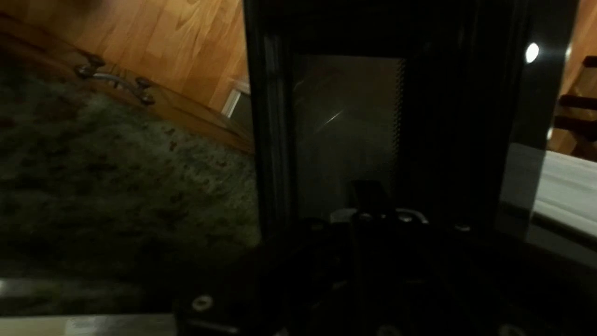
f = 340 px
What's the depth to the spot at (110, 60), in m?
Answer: approx. 1.095 m
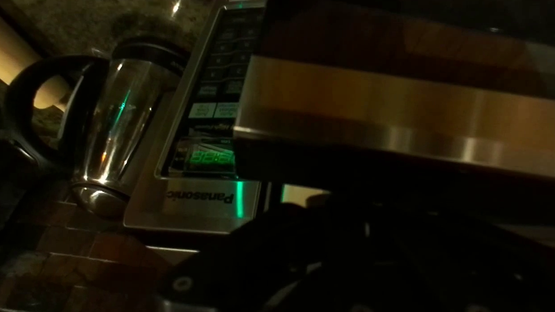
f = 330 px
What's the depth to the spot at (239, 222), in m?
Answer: approx. 0.196 m
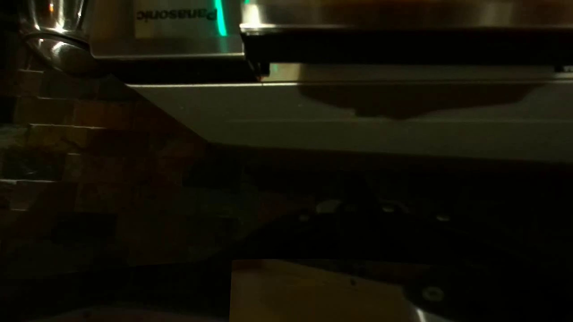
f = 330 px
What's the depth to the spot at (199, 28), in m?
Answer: approx. 0.174 m
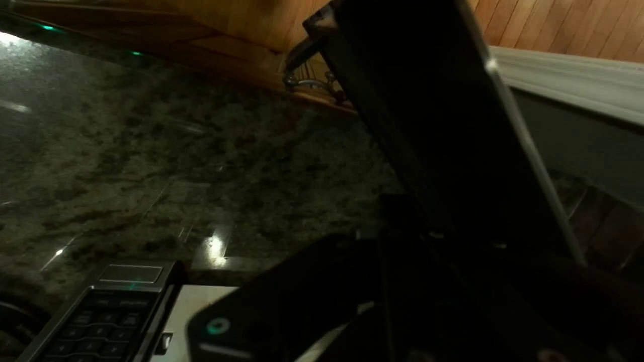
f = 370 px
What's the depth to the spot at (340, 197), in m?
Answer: approx. 0.459 m
